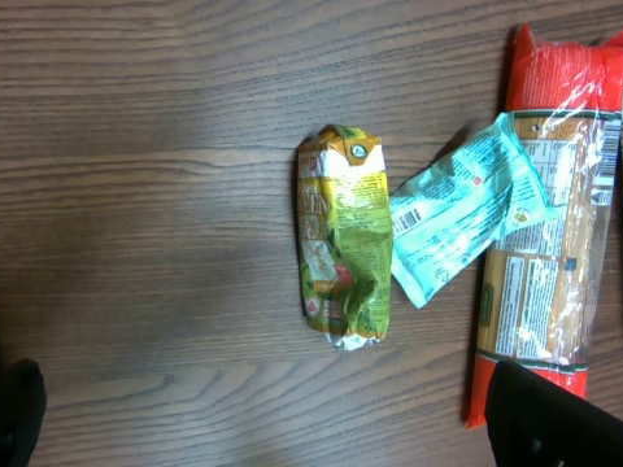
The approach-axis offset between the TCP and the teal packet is 20.2 cm.
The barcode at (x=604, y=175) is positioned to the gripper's right.
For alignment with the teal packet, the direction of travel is right.
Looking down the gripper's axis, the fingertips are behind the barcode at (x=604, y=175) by 21.0 cm.
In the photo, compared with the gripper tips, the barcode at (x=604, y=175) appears higher.
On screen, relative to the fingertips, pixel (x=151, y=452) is lower.
